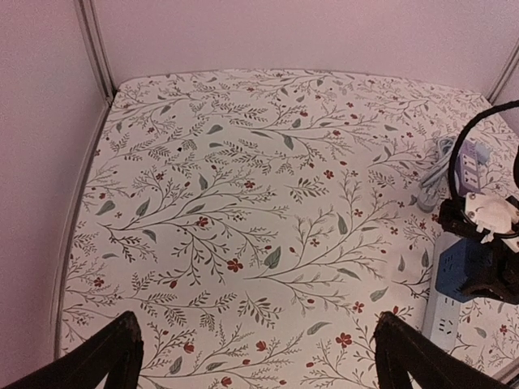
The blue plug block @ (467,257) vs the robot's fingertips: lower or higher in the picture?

Higher

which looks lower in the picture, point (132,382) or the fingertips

Point (132,382)

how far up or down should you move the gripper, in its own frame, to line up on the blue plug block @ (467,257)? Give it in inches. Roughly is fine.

down by 4

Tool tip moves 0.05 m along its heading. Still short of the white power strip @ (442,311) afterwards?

Yes

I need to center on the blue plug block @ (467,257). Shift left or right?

right

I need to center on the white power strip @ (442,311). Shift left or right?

right

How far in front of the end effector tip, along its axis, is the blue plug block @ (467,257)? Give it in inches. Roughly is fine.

5

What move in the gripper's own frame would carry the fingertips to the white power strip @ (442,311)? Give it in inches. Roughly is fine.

right by 9 / down by 7 / forward by 5

